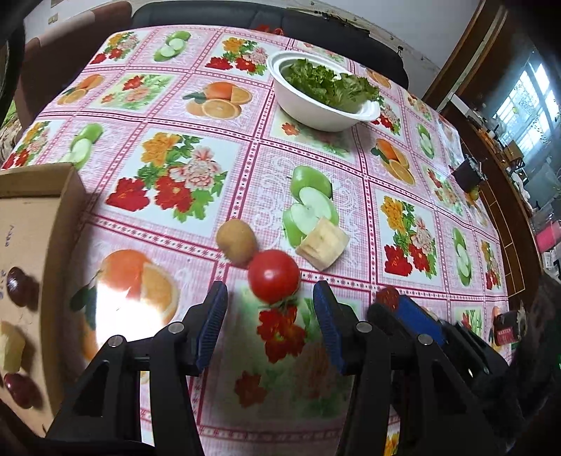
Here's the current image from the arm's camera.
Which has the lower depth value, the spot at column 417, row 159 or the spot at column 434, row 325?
The spot at column 434, row 325.
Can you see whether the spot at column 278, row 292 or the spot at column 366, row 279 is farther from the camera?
The spot at column 366, row 279.
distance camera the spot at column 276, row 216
6.7in.
